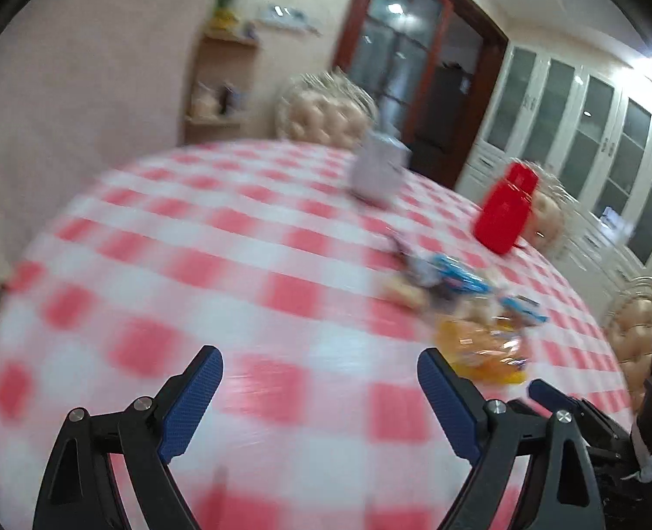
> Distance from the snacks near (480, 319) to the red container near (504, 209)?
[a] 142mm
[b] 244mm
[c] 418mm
c
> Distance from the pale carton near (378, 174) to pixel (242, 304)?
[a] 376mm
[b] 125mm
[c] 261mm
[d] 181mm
a
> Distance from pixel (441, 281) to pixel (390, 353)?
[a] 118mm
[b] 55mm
a
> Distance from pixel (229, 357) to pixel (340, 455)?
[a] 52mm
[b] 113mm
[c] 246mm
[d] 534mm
b
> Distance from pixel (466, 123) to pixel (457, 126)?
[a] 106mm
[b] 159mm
a
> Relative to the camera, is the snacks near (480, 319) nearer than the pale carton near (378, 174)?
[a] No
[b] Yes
b
